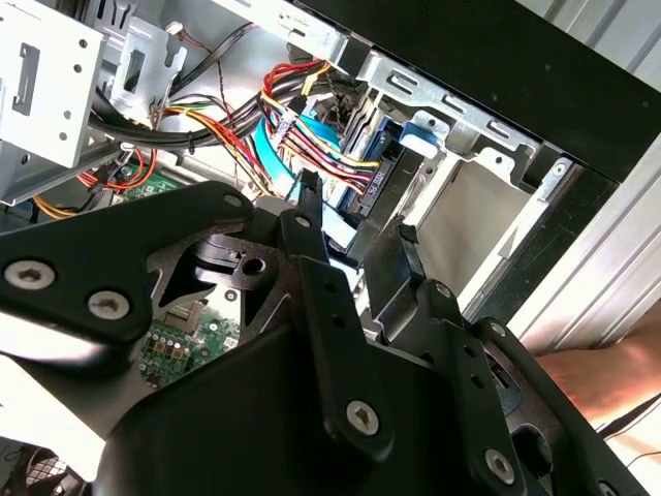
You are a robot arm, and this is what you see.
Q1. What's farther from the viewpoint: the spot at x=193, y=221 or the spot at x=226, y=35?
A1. the spot at x=226, y=35

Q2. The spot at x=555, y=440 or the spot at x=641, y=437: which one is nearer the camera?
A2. the spot at x=555, y=440

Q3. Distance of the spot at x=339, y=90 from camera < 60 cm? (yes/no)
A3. yes

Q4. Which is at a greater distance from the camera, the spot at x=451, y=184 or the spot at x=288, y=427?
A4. the spot at x=451, y=184

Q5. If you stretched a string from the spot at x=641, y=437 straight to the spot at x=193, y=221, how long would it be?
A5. 60.3 cm

